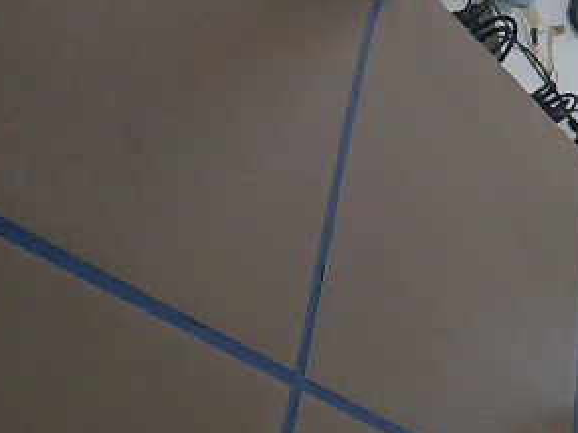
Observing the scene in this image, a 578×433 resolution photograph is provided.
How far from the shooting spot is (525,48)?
1172 millimetres

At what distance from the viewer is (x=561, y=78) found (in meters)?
1.25

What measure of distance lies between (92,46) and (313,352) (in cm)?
25.8

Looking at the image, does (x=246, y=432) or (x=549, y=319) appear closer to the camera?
(x=246, y=432)

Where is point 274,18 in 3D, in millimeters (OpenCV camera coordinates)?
(-11, -146, 675)

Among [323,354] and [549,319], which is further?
[549,319]

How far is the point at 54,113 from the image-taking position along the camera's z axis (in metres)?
0.52

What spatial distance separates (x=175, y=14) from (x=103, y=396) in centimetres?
24.9

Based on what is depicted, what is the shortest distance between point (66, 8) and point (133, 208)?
0.12 metres

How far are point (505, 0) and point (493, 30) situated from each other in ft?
0.53

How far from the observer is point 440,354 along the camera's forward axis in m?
0.76

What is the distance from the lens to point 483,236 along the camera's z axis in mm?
840

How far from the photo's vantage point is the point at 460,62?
860 mm

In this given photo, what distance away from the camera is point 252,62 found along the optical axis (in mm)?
650

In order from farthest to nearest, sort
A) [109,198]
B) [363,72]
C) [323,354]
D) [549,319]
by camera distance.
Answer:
[549,319] → [363,72] → [323,354] → [109,198]

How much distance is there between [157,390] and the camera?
0.55 meters

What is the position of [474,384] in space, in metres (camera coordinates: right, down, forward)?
(0.159, 0.144, 0.788)

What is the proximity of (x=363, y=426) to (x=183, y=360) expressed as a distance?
0.576 ft

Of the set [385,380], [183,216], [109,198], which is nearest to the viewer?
[109,198]

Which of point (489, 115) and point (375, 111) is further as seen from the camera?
point (489, 115)

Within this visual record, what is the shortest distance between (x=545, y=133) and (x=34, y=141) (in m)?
0.61

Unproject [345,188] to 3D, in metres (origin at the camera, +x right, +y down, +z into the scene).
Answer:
(0.043, -0.021, 0.703)

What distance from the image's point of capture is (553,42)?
124.2cm
